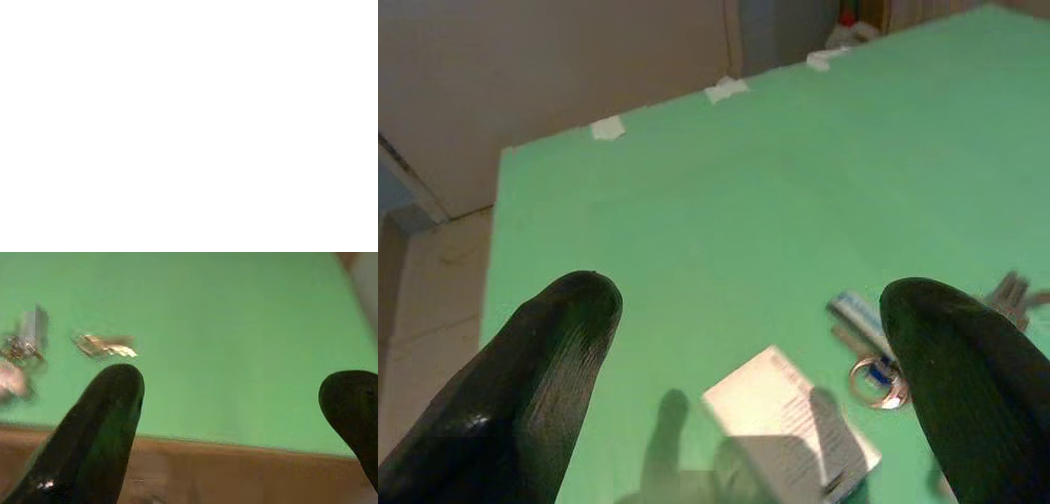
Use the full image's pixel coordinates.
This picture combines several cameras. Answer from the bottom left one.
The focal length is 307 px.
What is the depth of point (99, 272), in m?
0.40
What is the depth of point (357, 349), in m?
0.34
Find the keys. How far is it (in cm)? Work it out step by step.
Location: (105, 344)
Edges: (76, 346), (131, 346)
Apparent size = 131 − 76 = 55 px
True size ≈ 5.1 cm
Depth = focal length × true size / apparent size = 307 × 5.1 / 55 = 28.5 cm
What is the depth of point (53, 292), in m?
0.36
